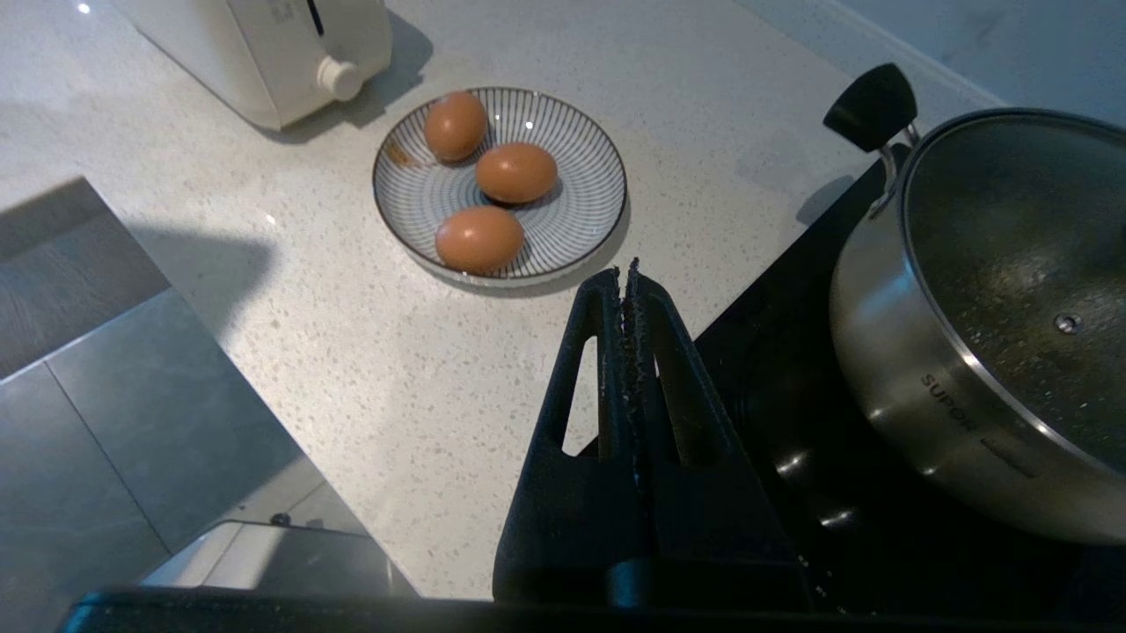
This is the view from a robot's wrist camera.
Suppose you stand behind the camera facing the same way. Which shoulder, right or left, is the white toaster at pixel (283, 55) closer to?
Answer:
left
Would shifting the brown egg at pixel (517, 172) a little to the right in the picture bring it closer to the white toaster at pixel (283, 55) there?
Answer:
no
